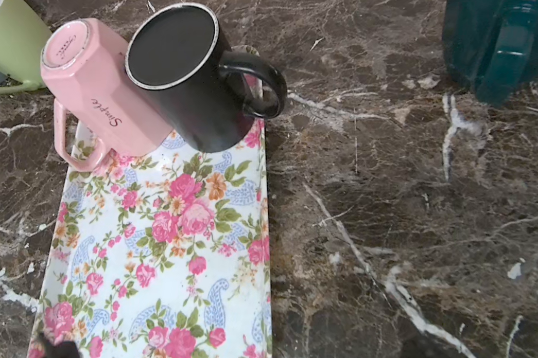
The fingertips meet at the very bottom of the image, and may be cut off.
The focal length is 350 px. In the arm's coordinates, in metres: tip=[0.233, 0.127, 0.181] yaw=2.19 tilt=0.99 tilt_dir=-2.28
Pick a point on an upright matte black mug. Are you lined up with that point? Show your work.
Upright matte black mug: at (183, 67)
Spot straight below the gripper: (322, 352)
Error right in the image ≈ -0.067 m
Error up in the image ≈ 0.171 m
Image right, in the arm's axes = (cos(yaw), sin(yaw)) = (cos(2.19), sin(2.19)) = (-0.580, 0.814)
Image up, in the arm's axes = (-sin(yaw), cos(yaw)) = (-0.814, -0.580)
Move = error right * image right + error up * image up = -0.067 * (-0.580, 0.814) + 0.171 * (-0.814, -0.580) = (-0.100, -0.154) m
Goal = tip + move = (0.233, 0.127) + (-0.100, -0.154) = (0.133, -0.027) m
Distance to move = sqrt((-0.100)^2 + (-0.154)^2) = 0.184 m
Lined up (within 0.02 m)? 0.184 >= 0.02, so no
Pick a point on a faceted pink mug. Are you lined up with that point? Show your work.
Faceted pink mug: at (97, 89)
Spot straight below the gripper: (322, 352)
Error right in the image ≈ -0.149 m
Error up in the image ≈ 0.177 m
Image right, in the arm's axes = (cos(yaw), sin(yaw)) = (cos(2.19), sin(2.19)) = (-0.580, 0.814)
Image up, in the arm's axes = (-sin(yaw), cos(yaw)) = (-0.814, -0.580)
Move = error right * image right + error up * image up = -0.149 * (-0.580, 0.814) + 0.177 * (-0.814, -0.580) = (-0.058, -0.224) m
Goal = tip + move = (0.233, 0.127) + (-0.058, -0.224) = (0.175, -0.097) m
Distance to move = sqrt((-0.058)^2 + (-0.224)^2) = 0.231 m
Lined up (within 0.02 m)? 0.231 >= 0.02, so no
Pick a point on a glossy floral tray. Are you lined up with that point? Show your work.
Glossy floral tray: at (156, 270)
Spot straight below the gripper: (322, 352)
Error right in the image ≈ -0.134 m
Error up in the image ≈ 0.059 m
Image right, in the arm's axes = (cos(yaw), sin(yaw)) = (cos(2.19), sin(2.19)) = (-0.580, 0.814)
Image up, in the arm's axes = (-sin(yaw), cos(yaw)) = (-0.814, -0.580)
Move = error right * image right + error up * image up = -0.134 * (-0.580, 0.814) + 0.059 * (-0.814, -0.580) = (0.030, -0.143) m
Goal = tip + move = (0.233, 0.127) + (0.030, -0.143) = (0.263, -0.016) m
Distance to move = sqrt(0.030^2 + (-0.143)^2) = 0.146 m
Lined up (within 0.02 m)? 0.146 >= 0.02, so no
